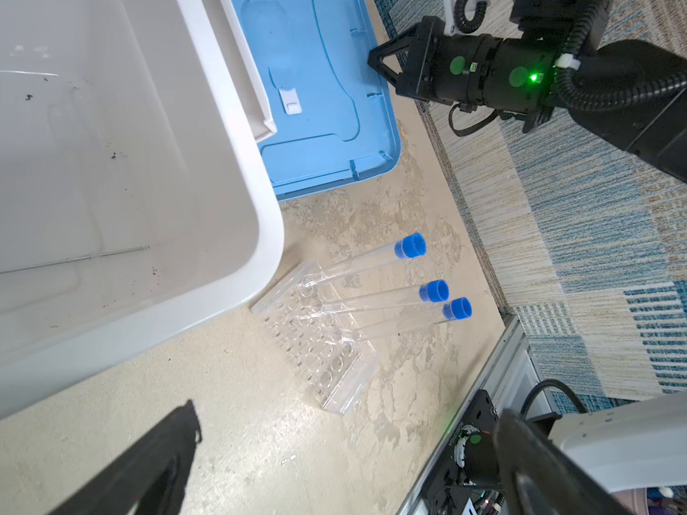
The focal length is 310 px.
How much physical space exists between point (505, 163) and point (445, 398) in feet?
1.324

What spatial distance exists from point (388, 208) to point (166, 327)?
0.389m

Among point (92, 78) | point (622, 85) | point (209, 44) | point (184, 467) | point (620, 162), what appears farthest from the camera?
point (620, 162)

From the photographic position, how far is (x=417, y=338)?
1.466ft

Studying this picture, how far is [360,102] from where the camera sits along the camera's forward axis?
1.212ft

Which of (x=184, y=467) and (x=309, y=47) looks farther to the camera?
(x=309, y=47)

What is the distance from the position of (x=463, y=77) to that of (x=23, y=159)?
0.368 m

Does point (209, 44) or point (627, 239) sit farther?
point (627, 239)

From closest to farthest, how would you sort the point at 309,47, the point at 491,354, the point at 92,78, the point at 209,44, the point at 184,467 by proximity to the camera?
the point at 184,467
the point at 209,44
the point at 92,78
the point at 309,47
the point at 491,354

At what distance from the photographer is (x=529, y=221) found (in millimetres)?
565

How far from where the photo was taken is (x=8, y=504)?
0.628 ft

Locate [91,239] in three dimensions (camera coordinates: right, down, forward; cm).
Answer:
(-19.6, -1.3, 23.8)

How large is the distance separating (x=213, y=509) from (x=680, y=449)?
38.2cm

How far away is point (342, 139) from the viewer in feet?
1.178

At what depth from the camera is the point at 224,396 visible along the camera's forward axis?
0.277 meters

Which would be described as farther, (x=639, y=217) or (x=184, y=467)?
(x=639, y=217)

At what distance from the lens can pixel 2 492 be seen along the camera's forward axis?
0.191 m

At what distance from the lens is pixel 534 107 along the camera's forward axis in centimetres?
26.8

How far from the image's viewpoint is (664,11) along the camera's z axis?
1.217 feet

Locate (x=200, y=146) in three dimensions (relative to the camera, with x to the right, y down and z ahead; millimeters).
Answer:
(-73, -53, 155)

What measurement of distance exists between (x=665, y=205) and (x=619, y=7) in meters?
0.260

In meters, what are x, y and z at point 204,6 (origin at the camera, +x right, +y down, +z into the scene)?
(-0.068, -0.116, 0.148)

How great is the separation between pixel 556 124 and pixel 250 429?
1.934ft
